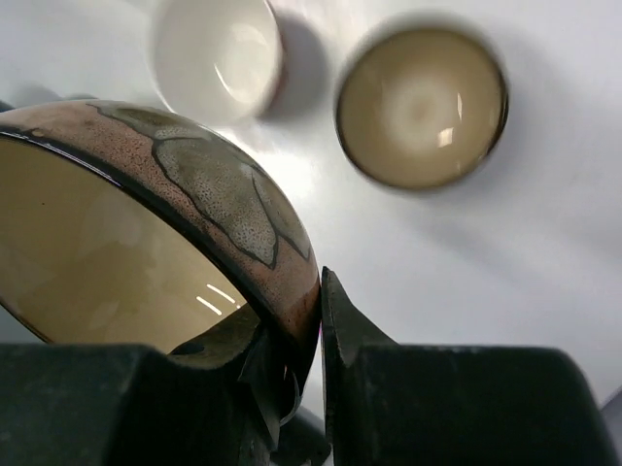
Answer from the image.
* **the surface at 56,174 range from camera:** 0.134m
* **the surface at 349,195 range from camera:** 0.342m
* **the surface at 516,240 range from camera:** 0.306m
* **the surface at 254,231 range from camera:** 0.093m
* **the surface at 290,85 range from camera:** 0.335m
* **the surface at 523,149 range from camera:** 0.288m
